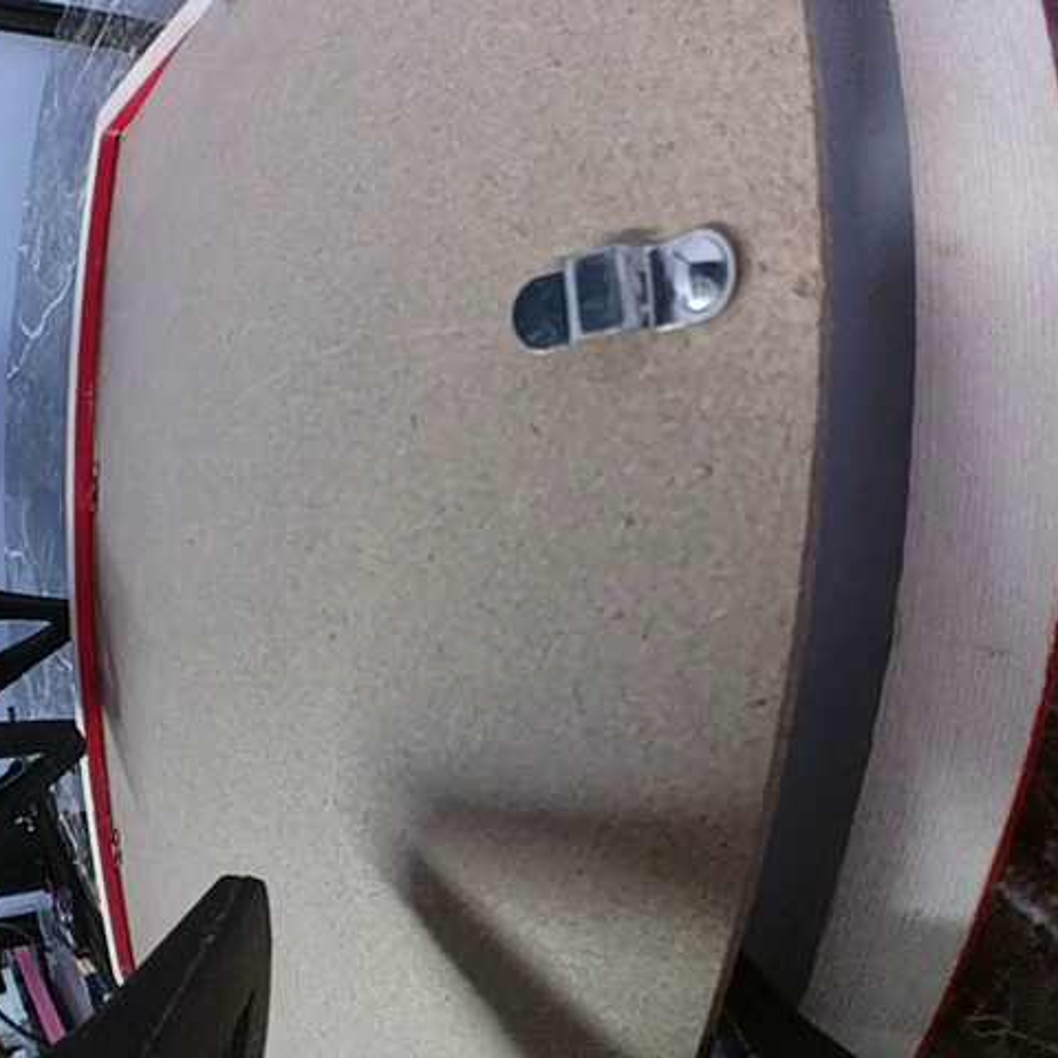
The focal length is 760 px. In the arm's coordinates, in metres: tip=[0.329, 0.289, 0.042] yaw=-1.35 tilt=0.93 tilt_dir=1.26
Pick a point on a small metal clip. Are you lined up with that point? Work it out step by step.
Small metal clip: pixel (671, 285)
Where the gripper would land if lowered vertically: (485, 896)
Offset right in the image ≈ 0.031 m
Offset up in the image ≈ 0.077 m
Image right, in the arm's axes = (cos(yaw), sin(yaw)) = (cos(-1.35), sin(-1.35)) = (0.219, -0.976)
Image up, in the arm's axes = (-sin(yaw), cos(yaw)) = (0.976, 0.219)
Move = offset right · image right + offset up · image up = 0.031 · (0.219, -0.976) + 0.077 · (0.976, 0.219) = (0.082, -0.013) m
New position = tip + move = (0.329, 0.289) + (0.082, -0.013) = (0.411, 0.276) m
Length of the move = √(0.082² + (-0.013)²) = 0.083 m
Lined up (within 0.02 m)? 0.083 ≥ 0.02, so no
